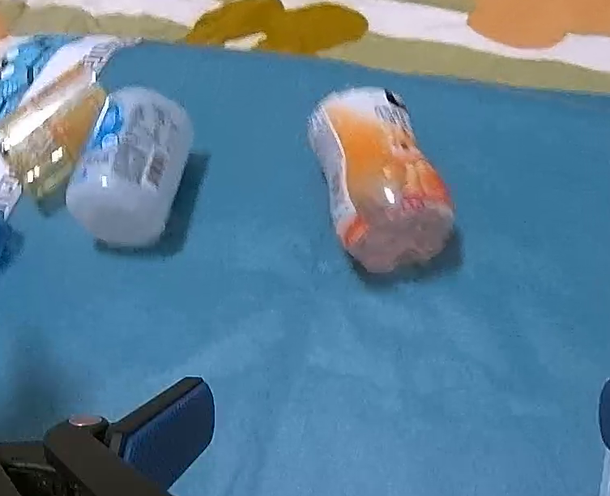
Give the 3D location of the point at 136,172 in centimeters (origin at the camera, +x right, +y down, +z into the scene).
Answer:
(-9.2, -4.0, 31.6)

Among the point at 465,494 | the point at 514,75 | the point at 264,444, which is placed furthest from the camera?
the point at 514,75

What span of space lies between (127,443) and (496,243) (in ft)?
0.853

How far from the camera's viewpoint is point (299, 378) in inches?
11.73

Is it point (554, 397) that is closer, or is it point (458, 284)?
point (554, 397)

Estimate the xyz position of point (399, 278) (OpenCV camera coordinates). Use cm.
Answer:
(5.0, 1.6, 31.6)

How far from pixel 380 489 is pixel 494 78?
515 millimetres

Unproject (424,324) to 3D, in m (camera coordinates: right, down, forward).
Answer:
(0.060, 0.039, 0.301)

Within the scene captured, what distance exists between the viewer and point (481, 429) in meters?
0.267

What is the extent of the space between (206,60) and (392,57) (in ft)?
1.006

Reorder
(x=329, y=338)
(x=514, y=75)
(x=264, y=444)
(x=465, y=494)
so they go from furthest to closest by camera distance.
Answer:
(x=514, y=75) > (x=329, y=338) > (x=264, y=444) > (x=465, y=494)

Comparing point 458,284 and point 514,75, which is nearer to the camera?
point 458,284

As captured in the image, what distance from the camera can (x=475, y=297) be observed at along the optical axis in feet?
0.996

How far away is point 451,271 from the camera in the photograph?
31.4cm

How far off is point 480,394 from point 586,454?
60 millimetres

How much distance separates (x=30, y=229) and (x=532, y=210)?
32.0 cm

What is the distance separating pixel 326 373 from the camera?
29.7 cm

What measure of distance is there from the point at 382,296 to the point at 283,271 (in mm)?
57

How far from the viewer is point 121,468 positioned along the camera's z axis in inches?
3.18

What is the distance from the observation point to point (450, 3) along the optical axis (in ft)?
2.355

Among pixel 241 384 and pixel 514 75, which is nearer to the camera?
pixel 241 384

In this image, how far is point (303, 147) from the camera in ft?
1.228

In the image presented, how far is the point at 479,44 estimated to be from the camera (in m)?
0.671
